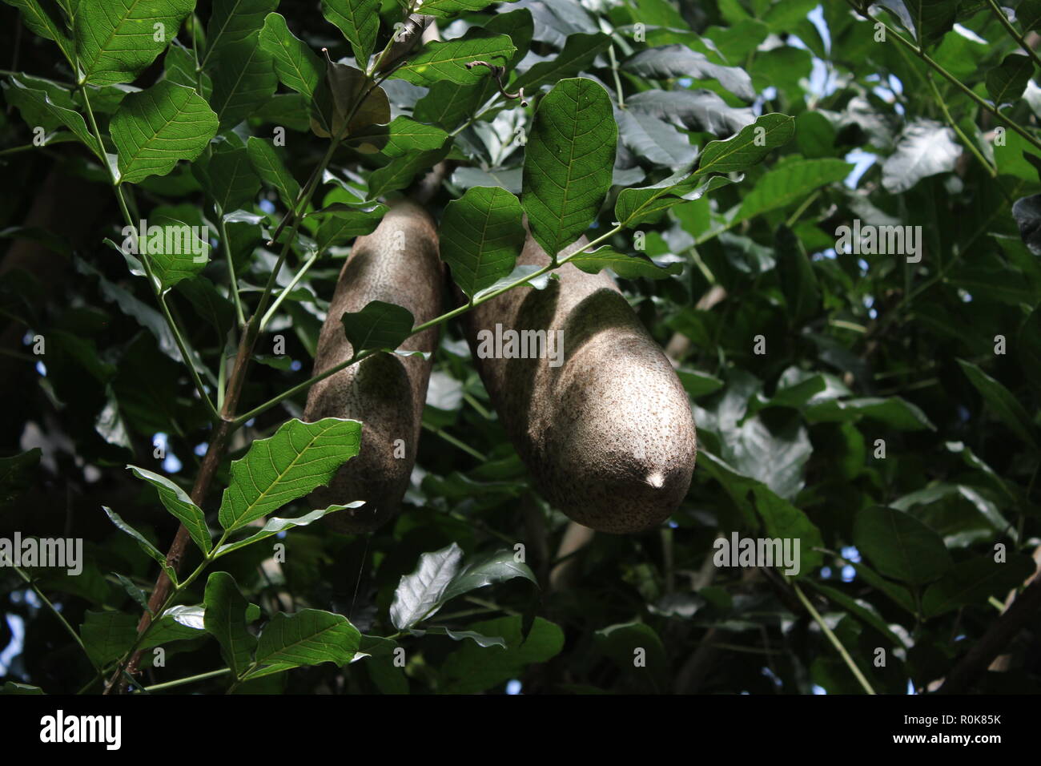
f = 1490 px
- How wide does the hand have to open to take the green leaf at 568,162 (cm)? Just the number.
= 7
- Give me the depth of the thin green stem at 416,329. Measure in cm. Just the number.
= 135
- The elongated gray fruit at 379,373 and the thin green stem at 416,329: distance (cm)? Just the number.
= 5
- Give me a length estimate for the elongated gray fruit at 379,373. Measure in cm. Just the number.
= 30
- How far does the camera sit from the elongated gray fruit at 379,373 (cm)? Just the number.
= 135
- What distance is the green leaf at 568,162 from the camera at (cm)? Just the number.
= 129
